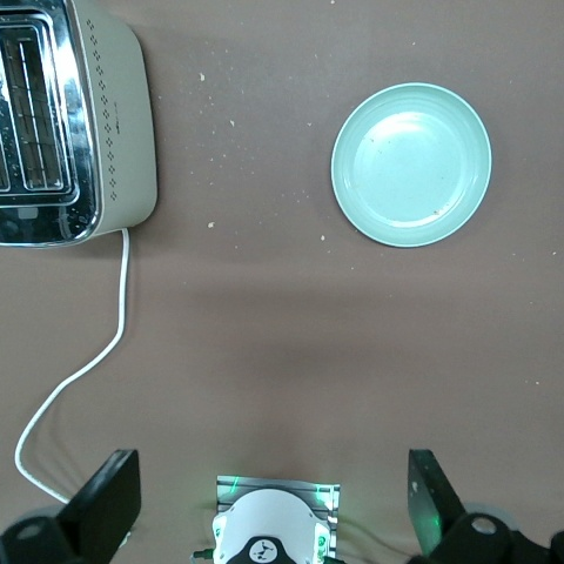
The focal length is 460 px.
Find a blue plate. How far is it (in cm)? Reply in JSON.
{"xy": [411, 155], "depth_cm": 57.7}
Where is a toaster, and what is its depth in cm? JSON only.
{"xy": [38, 108], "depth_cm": 43.0}
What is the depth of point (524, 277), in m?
0.619
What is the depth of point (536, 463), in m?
0.694
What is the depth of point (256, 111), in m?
0.574
